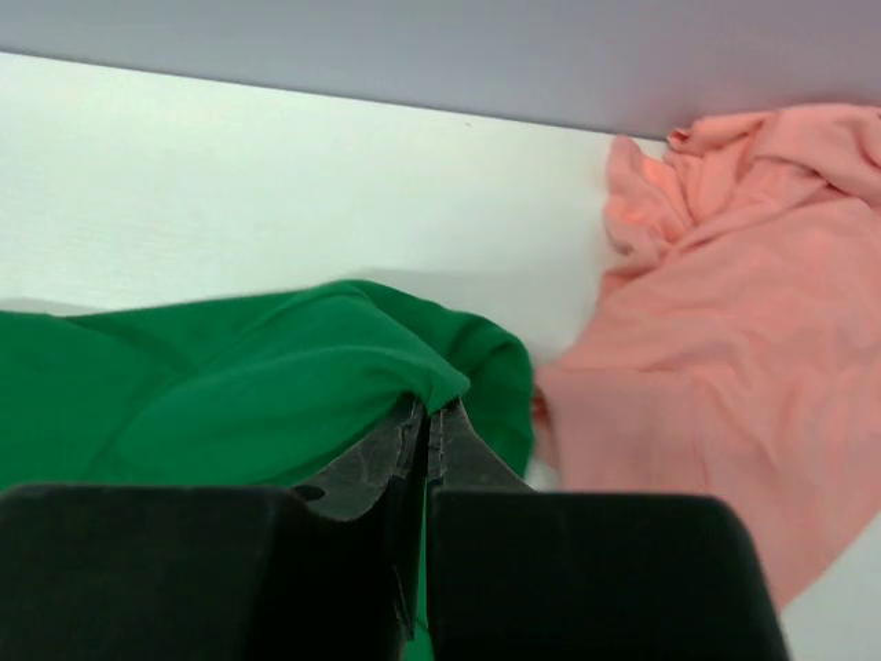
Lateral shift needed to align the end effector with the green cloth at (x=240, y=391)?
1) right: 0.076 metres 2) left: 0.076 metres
2) left: 0.076 metres

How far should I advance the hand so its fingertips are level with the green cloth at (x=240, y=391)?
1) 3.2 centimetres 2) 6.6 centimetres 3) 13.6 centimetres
1) 3.2 centimetres

